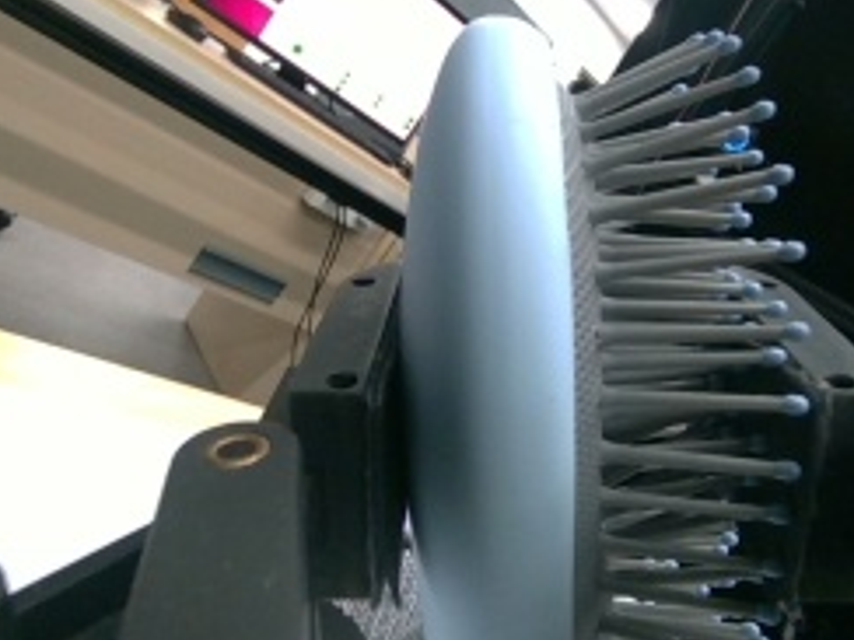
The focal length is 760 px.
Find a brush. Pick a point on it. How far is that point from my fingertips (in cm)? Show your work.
Where the fingertips would meet: at (545, 329), depth ≈ 11.4 cm
Brush: at (600, 333), depth ≈ 8.7 cm
Ahead = object depth - fingertip depth = 8.7 - 11.4 = -2.7 cm
Right of the fingertips ≈ 0.4 cm
Down from the fingertips ≈ -0.1 cm
Straight-line distance = √(ahead² + right² + down²) = √((-2.7)² + 0.4² + (-0.1)²) = 2.7 cm
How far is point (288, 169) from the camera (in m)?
1.184
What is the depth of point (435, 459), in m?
0.078
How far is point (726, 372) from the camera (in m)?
0.089
